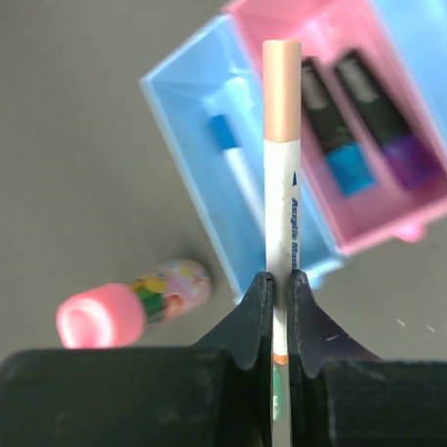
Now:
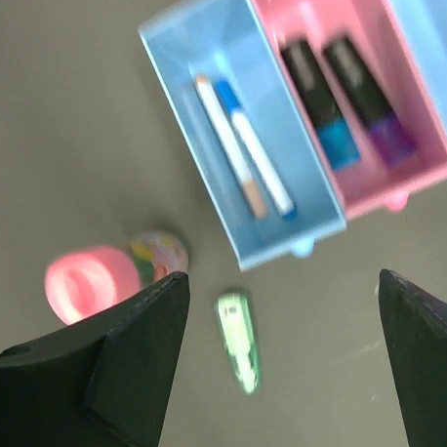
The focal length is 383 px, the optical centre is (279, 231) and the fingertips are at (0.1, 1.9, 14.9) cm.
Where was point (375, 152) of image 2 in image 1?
[393, 175]
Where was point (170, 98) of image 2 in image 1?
[175, 138]
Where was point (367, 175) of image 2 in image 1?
[384, 199]
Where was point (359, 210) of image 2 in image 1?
[362, 244]
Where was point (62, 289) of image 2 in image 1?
[67, 326]
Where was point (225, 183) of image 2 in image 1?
[231, 218]
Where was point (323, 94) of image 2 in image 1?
[330, 115]
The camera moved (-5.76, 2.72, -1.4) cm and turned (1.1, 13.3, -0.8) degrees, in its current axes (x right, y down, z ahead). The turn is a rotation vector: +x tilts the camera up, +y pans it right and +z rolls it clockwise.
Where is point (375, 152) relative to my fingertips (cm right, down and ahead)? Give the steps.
Match in image 1: (393, 175)
Lens distortion: small
With the camera's turn undone = (393, 175) rotated by (-1.1, -13.3, 0.8) degrees = (301, 186)
Shift in x = 301 - 375 = -74 px
Pixels from centre = 301 - 279 = 22 px
Depth = (focal length · move right - pixels from centre · move ahead) / shift = (383 · (-5.76) - 22 · (-1.4)) / (-74) = (-2206.08 - (-30.8)) / (-74) = -2175.28 / (-74) = 29.4 cm
Right of the camera = (x - centre x) · depth / focal length = (375 - 279) · 29.4 / 383 = 7.4 cm
Down from the camera = (y - centre y) · depth / focal length = (152 - 231) · 29.4 / 383 = -6.1 cm
Offset = (right, down, depth) - fingertips = (7.4, -6.1, 29.4) - (0.1, 1.9, 14.9) = (7.3, -8.0, 14.5) cm
Between the fingers? no
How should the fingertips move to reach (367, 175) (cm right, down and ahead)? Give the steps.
Match in image 1: (384, 199)
Lens distortion: small
With the camera's turn undone = (384, 199) rotated by (-1.1, -13.3, 0.8) degrees = (293, 208)
Shift in x = 293 - 367 = -74 px
Pixels from centre = 293 - 279 = 14 px
Depth = (focal length · move right - pixels from centre · move ahead) / shift = (383 · (-5.76) - 14 · (-1.4)) / (-74) = (-2206.08 - (-19.6)) / (-74) = -2186.48 / (-74) = 29.5 cm
Right of the camera = (x - centre x) · depth / focal length = (367 - 279) · 29.5 / 383 = 6.8 cm
Down from the camera = (y - centre y) · depth / focal length = (175 - 231) · 29.5 / 383 = -4.3 cm
Offset = (right, down, depth) - fingertips = (6.8, -4.3, 29.5) - (0.1, 1.9, 14.9) = (6.7, -6.2, 14.6) cm
Between the fingers? no
